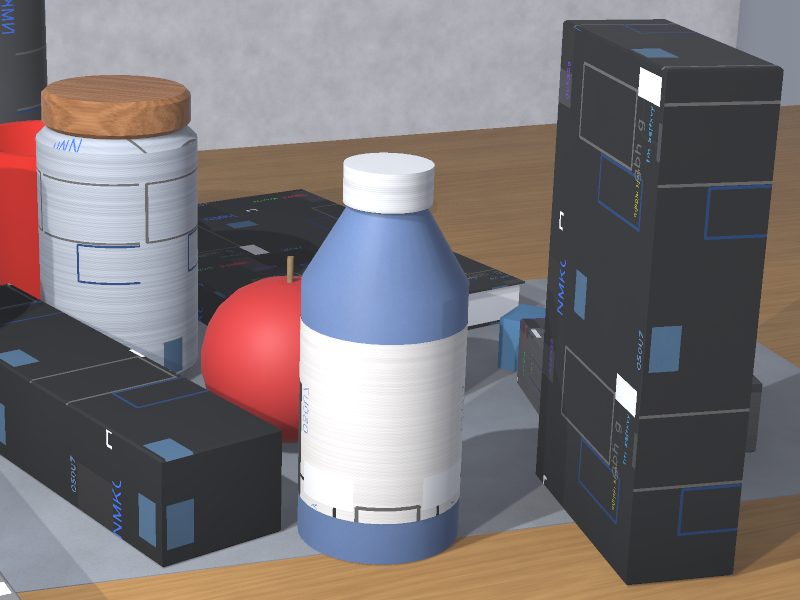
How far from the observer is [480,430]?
712mm

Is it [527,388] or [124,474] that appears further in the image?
[527,388]

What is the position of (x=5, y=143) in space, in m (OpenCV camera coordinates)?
(-0.183, -0.073, 0.820)

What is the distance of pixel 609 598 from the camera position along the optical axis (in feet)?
1.898

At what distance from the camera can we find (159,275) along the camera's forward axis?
0.724m

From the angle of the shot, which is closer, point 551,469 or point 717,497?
point 717,497

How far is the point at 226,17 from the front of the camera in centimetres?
413.5

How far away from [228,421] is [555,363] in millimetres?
122

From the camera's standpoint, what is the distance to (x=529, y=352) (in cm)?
74.0

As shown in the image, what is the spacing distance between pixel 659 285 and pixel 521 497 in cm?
12.9

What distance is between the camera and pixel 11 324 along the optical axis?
2.289ft

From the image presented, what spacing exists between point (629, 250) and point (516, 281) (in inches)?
10.76

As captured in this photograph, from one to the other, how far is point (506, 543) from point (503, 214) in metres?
0.435

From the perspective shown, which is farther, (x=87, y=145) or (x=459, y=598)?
(x=87, y=145)

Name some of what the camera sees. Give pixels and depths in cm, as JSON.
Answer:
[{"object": "box", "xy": [132, 438], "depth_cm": 59.2}]

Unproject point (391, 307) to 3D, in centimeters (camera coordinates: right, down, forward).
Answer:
(-0.3, 0.2, 56.7)

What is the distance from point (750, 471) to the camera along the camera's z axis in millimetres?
681

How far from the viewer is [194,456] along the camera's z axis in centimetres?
58.3
